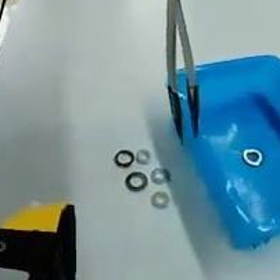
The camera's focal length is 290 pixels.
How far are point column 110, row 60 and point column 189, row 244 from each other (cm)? About 25.4 cm.
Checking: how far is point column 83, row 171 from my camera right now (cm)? About 26.2 cm.
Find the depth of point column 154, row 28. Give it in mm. About 423 mm.
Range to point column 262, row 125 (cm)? About 27.8 cm.
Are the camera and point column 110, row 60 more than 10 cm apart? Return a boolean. True
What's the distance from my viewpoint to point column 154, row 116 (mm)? About 301 mm.
